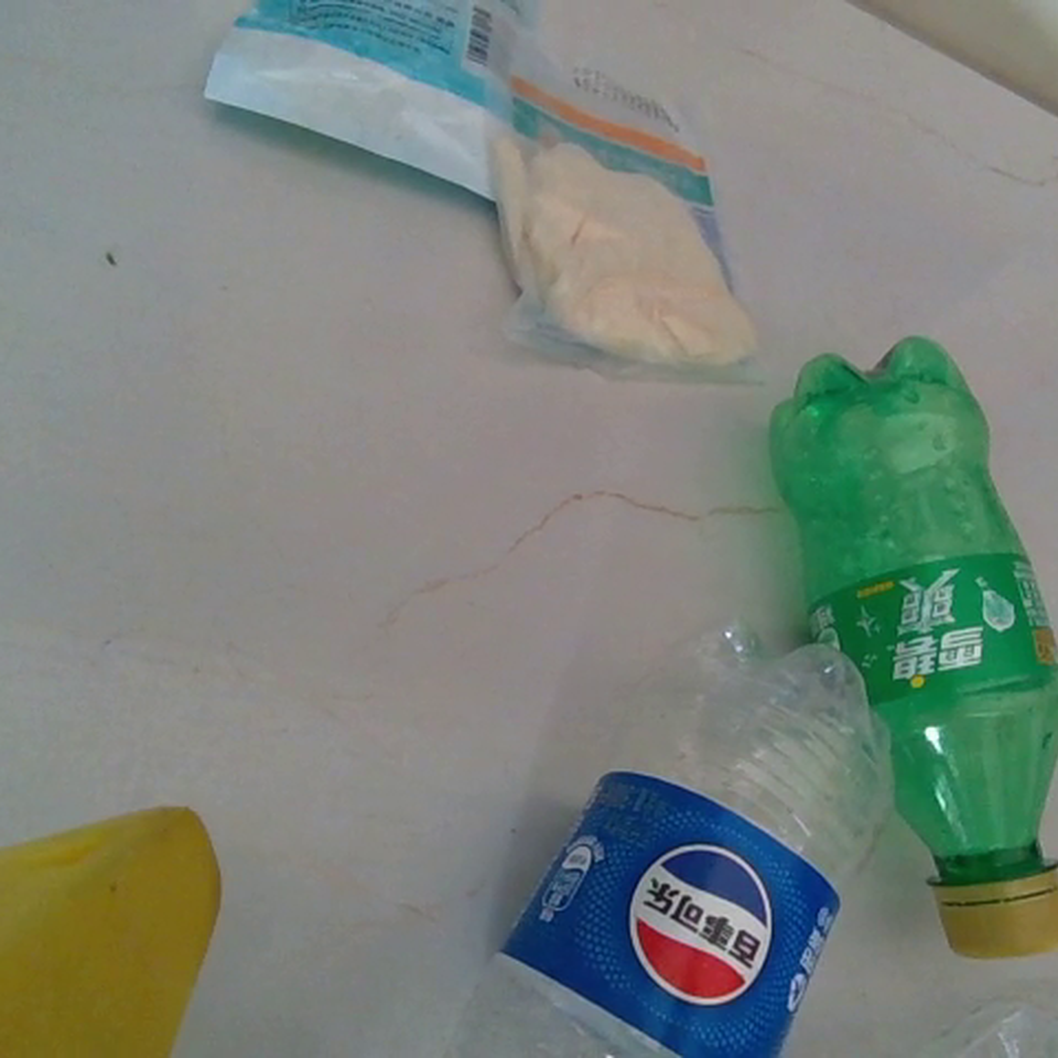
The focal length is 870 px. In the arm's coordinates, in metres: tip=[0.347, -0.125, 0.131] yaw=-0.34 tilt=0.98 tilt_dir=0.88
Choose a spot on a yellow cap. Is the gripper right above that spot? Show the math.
Yellow cap: pixel (995, 920)
Going straight down, the gripper lands at: (405, 897)
Offset right in the picture ≈ 0.132 m
Offset up in the picture ≈ -0.006 m
Picture right, in the arm's axes = (cos(yaw), sin(yaw)) = (cos(-0.34), sin(-0.34)) = (0.943, -0.333)
Picture up, in the arm's axes = (-sin(yaw), cos(yaw)) = (0.333, 0.943)
Move = offset right × picture right + offset up × picture up = 0.132 × (0.943, -0.333) + (-0.006) × (0.333, 0.943) = (0.122, -0.050) m
Target = tip + move = (0.347, -0.125) + (0.122, -0.050) = (0.469, -0.175) m
Distance to move = √(0.122² + (-0.050)²) = 0.132 m
Lined up (within 0.02 m)? 0.132 ≥ 0.02, so no
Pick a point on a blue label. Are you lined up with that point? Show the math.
Blue label: pixel (677, 915)
Going straight down, the gripper lands at: (405, 897)
Offset right in the picture ≈ 0.037 m
Offset up in the picture ≈ -0.005 m
Picture right, in the arm's axes = (cos(yaw), sin(yaw)) = (cos(-0.34), sin(-0.34)) = (0.943, -0.333)
Picture up, in the arm's axes = (-sin(yaw), cos(yaw)) = (0.333, 0.943)
Move = offset right × picture right + offset up × picture up = 0.037 × (0.943, -0.333) + (-0.005) × (0.333, 0.943) = (0.033, -0.017) m
Target = tip + move = (0.347, -0.125) + (0.033, -0.017) = (0.380, -0.142) m
Distance to move = √(0.033² + (-0.017)²) = 0.037 m
Lined up (within 0.02 m)? 0.037 ≥ 0.02, so no
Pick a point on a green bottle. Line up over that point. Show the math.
Green bottle: pixel (922, 585)
Going straight down, the gripper lands at: (405, 897)
Offset right in the picture ≈ 0.107 m
Offset up in the picture ≈ 0.069 m
Picture right, in the arm's axes = (cos(yaw), sin(yaw)) = (cos(-0.34), sin(-0.34)) = (0.943, -0.333)
Picture up, in the arm's axes = (-sin(yaw), cos(yaw)) = (0.333, 0.943)
Move = offset right × picture right + offset up × picture up = 0.107 × (0.943, -0.333) + 0.069 × (0.333, 0.943) = (0.124, 0.029) m
Target = tip + move = (0.347, -0.125) + (0.124, 0.029) = (0.471, -0.096) m
Distance to move = √(0.124² + 0.029²) = 0.127 m
Already lined up (within 0.02 m)? 0.127 ≥ 0.02, so no
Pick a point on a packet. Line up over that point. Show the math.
Packet: pixel (609, 219)
Going straight down, the gripper lands at: (405, 897)
Offset right in the picture ≈ 0.039 m
Offset up in the picture ≈ 0.194 m
Picture right, in the arm's axes = (cos(yaw), sin(yaw)) = (cos(-0.34), sin(-0.34)) = (0.943, -0.333)
Picture up, in the arm's axes = (-sin(yaw), cos(yaw)) = (0.333, 0.943)
Move = offset right × picture right + offset up × picture up = 0.039 × (0.943, -0.333) + 0.194 × (0.333, 0.943) = (0.101, 0.170) m
Target = tip + move = (0.347, -0.125) + (0.101, 0.170) = (0.448, 0.045) m
Distance to move = √(0.101² + 0.170²) = 0.198 m
Already lined up (within 0.02 m)? 0.198 ≥ 0.02, so no
